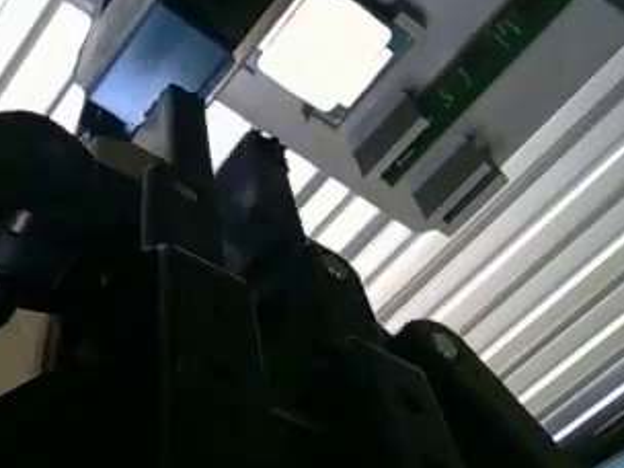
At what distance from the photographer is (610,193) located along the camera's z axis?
396 mm

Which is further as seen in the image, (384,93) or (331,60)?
(384,93)

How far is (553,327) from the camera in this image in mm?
439

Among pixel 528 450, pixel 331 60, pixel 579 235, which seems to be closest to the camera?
pixel 528 450

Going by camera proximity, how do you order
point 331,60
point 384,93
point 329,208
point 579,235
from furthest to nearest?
point 579,235 > point 329,208 > point 384,93 > point 331,60

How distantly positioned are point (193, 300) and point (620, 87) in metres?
0.313

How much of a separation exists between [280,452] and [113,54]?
0.357 feet

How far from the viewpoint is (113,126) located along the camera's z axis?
16.9cm

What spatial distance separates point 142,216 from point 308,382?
3.1 centimetres

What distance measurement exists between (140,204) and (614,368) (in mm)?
396

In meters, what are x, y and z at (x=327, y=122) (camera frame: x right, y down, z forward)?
(0.006, -0.046, 0.338)

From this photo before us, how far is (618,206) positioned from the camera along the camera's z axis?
0.398 metres

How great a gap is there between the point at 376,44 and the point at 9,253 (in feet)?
0.782

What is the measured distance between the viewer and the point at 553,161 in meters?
0.379

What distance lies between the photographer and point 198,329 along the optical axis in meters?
0.089

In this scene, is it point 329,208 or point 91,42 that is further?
point 329,208

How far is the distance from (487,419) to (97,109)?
0.102m

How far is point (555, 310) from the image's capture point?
430 millimetres

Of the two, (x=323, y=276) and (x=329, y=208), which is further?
(x=329, y=208)

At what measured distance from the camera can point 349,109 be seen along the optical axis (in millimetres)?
332

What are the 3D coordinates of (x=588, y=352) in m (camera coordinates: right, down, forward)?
(0.139, 0.060, 0.448)

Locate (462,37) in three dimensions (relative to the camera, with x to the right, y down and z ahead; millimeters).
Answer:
(59, -78, 332)

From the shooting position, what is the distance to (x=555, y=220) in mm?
398
